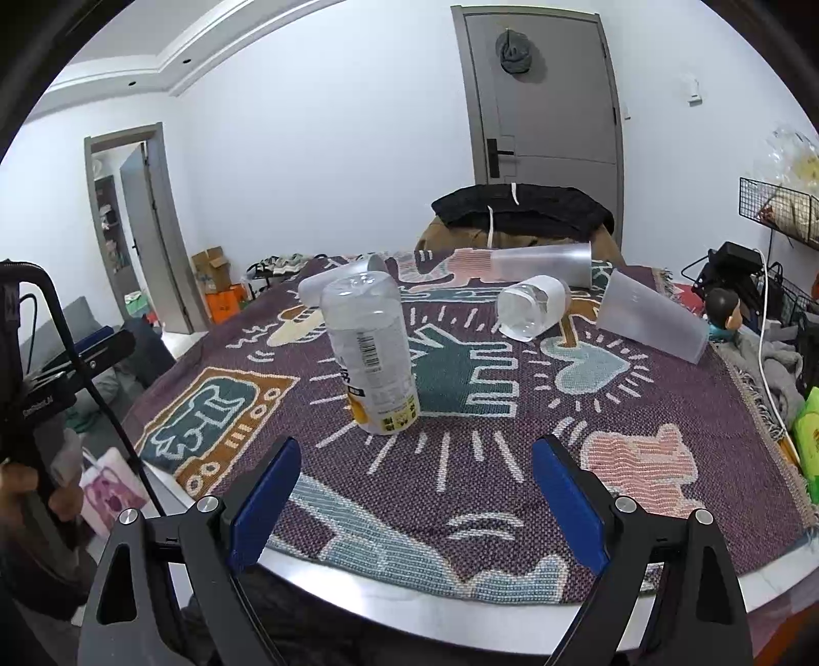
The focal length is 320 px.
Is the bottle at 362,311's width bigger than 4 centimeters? yes
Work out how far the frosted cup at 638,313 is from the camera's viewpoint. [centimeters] approximately 31.1 centimeters
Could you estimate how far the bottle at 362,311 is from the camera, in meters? approximately 0.216 meters
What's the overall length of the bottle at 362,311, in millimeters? approximately 135 millimeters
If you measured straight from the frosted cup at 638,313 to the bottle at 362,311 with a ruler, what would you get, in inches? approximately 12.7 inches
